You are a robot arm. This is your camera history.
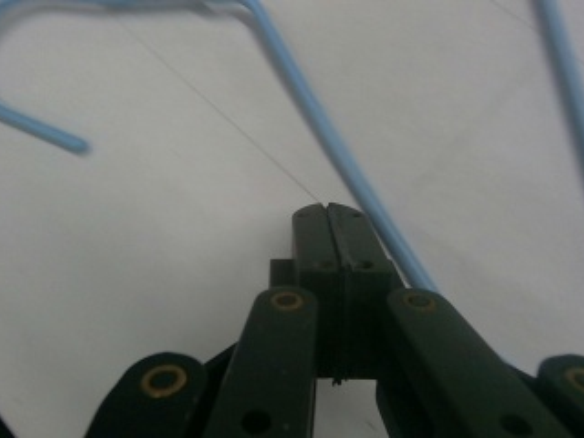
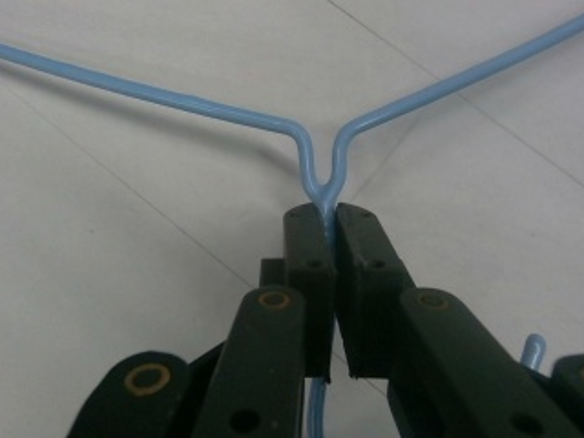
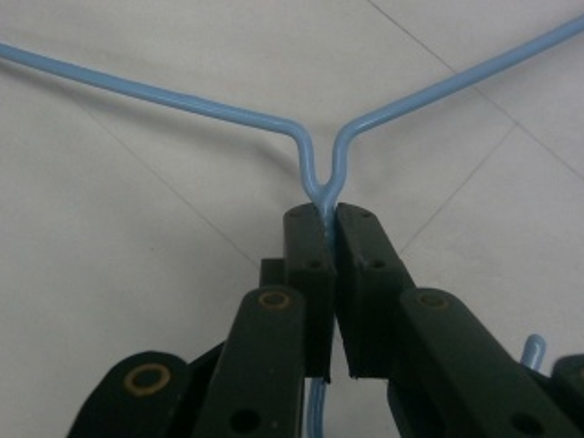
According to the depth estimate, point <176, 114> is 13.5 centimeters from the camera.
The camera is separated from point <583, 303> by 12.7 centimeters.
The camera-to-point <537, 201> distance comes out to 12.9 centimeters.
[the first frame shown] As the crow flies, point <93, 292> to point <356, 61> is 11.1 centimeters.
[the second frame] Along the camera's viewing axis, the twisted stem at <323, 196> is 10.5 centimeters out.
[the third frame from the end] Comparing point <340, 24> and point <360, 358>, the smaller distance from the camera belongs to point <360, 358>.
